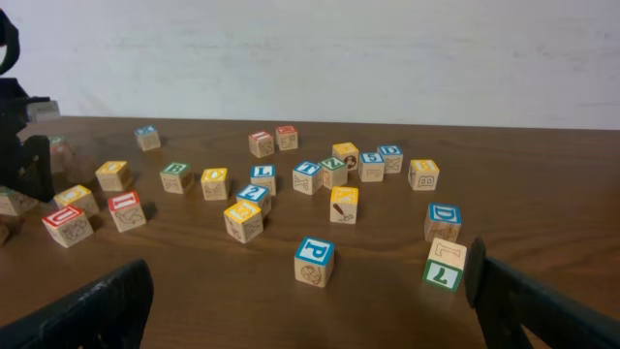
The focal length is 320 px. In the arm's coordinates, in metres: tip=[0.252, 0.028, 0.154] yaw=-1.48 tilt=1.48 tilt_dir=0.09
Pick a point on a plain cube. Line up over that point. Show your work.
Plain cube: pixel (123, 204)
Going straight down, the gripper lands: below the image
Error right in the image ≈ -0.211 m
Error up in the image ≈ 0.220 m
Image right, in the arm's axes = (cos(yaw), sin(yaw)) = (cos(-1.48), sin(-1.48)) = (0.091, -0.996)
Image up, in the arm's axes = (-sin(yaw), cos(yaw)) = (0.996, 0.091)
Move = error right × image right + error up × image up = -0.211 × (0.091, -0.996) + 0.220 × (0.996, 0.091) = (0.200, 0.230) m
New position = tip + move = (0.252, 0.028) + (0.200, 0.230) = (0.452, 0.258) m
Distance to move = √(0.200² + 0.230²) = 0.305 m
Lined up before moving (within 0.02 m)? 0.305 ≥ 0.02, so no
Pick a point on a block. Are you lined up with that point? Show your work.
Block: pixel (315, 252)
Going straight down, the gripper lands: below the image
Error right in the image ≈ 0.002 m
Error up in the image ≈ 0.146 m
Image right, in the arm's axes = (cos(yaw), sin(yaw)) = (cos(-1.48), sin(-1.48)) = (0.091, -0.996)
Image up, in the arm's axes = (-sin(yaw), cos(yaw)) = (0.996, 0.091)
Move = error right × image right + error up × image up = 0.002 × (0.091, -0.996) + 0.146 × (0.996, 0.091) = (0.146, 0.011) m
New position = tip + move = (0.252, 0.028) + (0.146, 0.011) = (0.398, 0.039) m
Distance to move = √(0.146² + 0.011²) = 0.146 m
Lined up (within 0.02 m)? 0.146 ≥ 0.02, so no
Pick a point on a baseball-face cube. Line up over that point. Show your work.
Baseball-face cube: pixel (242, 214)
Going straight down, the gripper lands: below the image
Error right in the image ≈ -0.073 m
Error up in the image ≈ 0.201 m
Image right, in the arm's axes = (cos(yaw), sin(yaw)) = (cos(-1.48), sin(-1.48)) = (0.091, -0.996)
Image up, in the arm's axes = (-sin(yaw), cos(yaw)) = (0.996, 0.091)
Move = error right × image right + error up × image up = -0.073 × (0.091, -0.996) + 0.201 × (0.996, 0.091) = (0.194, 0.091) m
New position = tip + move = (0.252, 0.028) + (0.194, 0.091) = (0.446, 0.119) m
Distance to move = √(0.194² + 0.091²) = 0.214 m
Lined up before moving (within 0.02 m)? 0.214 ≥ 0.02, so no
